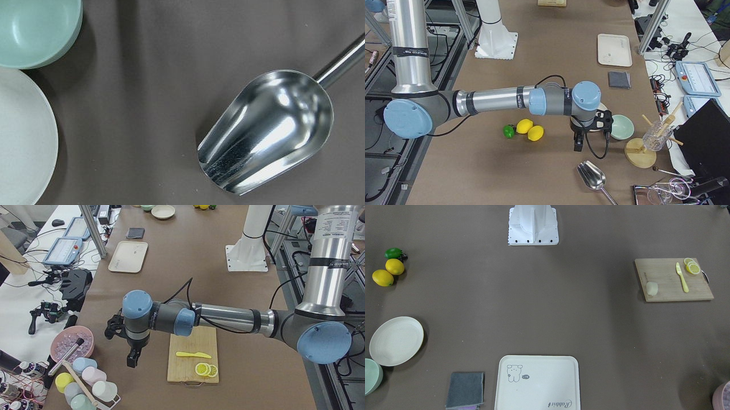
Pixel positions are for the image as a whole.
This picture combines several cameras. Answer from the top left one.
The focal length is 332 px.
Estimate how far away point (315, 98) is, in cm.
33.3
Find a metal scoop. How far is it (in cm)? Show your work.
Pixel: (266, 132)
Opposite edges: (283, 70), (323, 144)
Apparent size = sqrt((323 - 283)**2 + (144 - 70)**2) = 84 px
Real size ~ 8.5 cm
Distance = focal length * real size / apparent size = 332 * 8.5 / 84 = 33.6 cm
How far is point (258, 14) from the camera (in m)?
0.38
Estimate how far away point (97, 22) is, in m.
0.40
